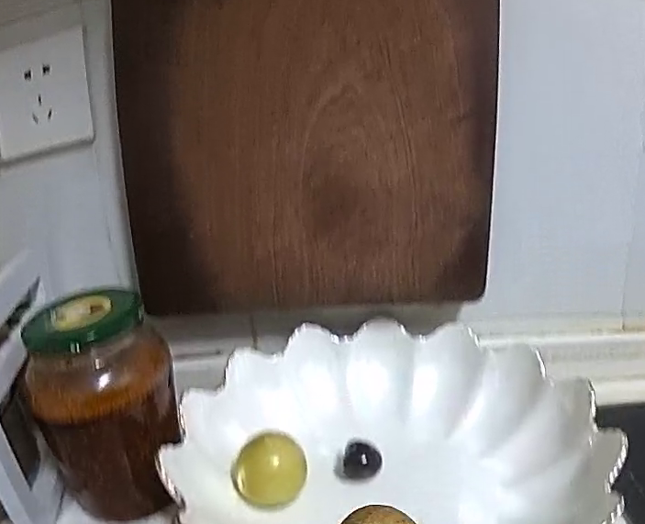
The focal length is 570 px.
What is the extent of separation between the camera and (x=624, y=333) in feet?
1.577

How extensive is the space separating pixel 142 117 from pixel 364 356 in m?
0.257

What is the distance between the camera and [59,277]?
17.85 inches

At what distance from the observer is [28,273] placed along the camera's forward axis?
393 millimetres

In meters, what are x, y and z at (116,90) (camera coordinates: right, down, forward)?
(-0.147, -0.131, 0.380)

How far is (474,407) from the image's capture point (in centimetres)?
41.9

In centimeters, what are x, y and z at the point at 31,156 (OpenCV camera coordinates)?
(-23.6, -9.9, 41.7)

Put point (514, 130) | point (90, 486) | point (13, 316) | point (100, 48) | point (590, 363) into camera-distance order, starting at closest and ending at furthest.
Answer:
point (90, 486), point (13, 316), point (100, 48), point (514, 130), point (590, 363)

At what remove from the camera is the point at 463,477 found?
36.5 centimetres

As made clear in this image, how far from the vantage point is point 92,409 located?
1.018 ft

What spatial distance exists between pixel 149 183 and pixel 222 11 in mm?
134

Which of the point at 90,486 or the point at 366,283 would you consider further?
the point at 366,283

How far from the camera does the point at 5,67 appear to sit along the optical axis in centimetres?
38.6

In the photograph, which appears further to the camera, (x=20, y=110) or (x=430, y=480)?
(x=20, y=110)

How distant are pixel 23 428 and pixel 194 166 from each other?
21.7 centimetres

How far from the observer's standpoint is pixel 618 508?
0.238m

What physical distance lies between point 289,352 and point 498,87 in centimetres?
26.6

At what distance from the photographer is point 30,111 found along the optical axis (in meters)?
0.400

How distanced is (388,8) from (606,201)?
9.63 inches

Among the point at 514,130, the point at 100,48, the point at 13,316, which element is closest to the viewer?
the point at 13,316

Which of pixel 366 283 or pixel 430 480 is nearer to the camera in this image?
pixel 430 480

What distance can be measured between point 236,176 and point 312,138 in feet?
0.197

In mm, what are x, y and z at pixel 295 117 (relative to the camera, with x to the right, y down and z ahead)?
(-20, -103, 391)
